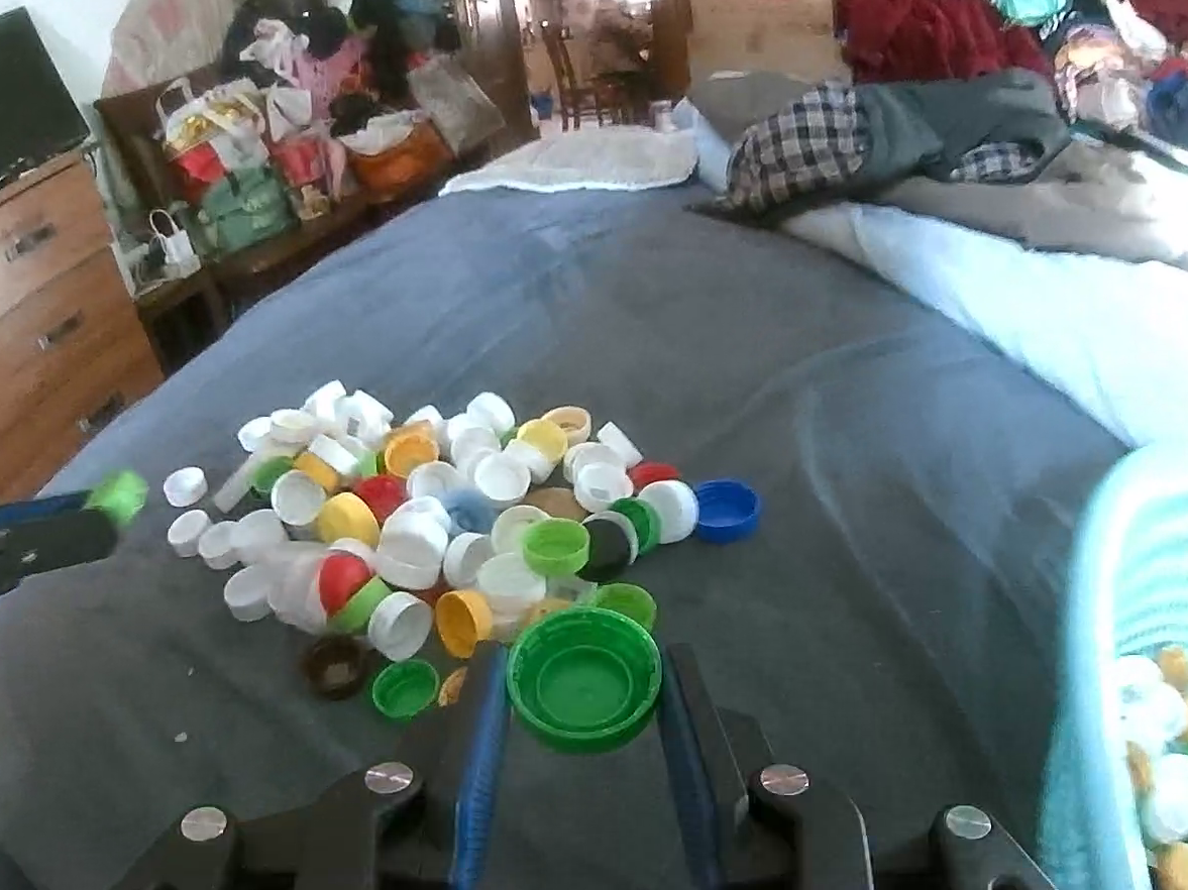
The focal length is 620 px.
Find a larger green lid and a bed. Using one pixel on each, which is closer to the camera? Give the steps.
Larger green lid: at (584, 691), depth ≈ 11.7 cm
Bed: at (840, 429), depth ≈ 37.7 cm
Comparison: 11.7 < 37.7
Closer to the camera: larger green lid
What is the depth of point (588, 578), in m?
0.28
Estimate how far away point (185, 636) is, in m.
0.28
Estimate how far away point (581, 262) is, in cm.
61.9
